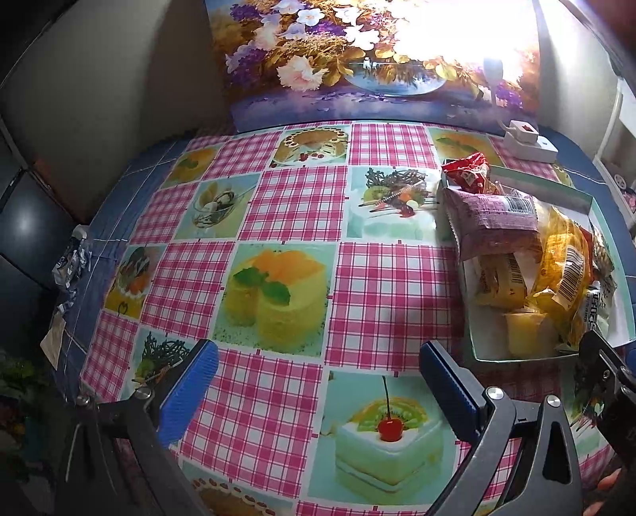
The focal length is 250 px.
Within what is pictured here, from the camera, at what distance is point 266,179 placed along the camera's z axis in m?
0.325

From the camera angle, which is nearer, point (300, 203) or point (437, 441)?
point (437, 441)

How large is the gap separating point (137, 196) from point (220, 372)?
452mm

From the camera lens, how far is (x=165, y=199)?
0.369 meters

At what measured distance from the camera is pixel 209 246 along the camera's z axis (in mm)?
287

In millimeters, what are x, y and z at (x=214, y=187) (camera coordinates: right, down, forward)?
(-163, -135, 346)

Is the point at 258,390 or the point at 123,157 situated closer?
the point at 258,390

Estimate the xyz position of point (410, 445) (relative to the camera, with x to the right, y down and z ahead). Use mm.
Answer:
(74, 138, 147)

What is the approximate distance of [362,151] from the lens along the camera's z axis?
316 mm

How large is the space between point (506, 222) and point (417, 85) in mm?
306

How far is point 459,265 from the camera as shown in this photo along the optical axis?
19.2cm

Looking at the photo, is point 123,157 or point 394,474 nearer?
point 394,474

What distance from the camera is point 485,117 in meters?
0.286

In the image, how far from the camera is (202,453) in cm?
16.7

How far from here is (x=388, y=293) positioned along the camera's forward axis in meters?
0.215

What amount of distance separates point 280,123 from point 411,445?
50.9 cm

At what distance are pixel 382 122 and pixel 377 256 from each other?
10.72 inches
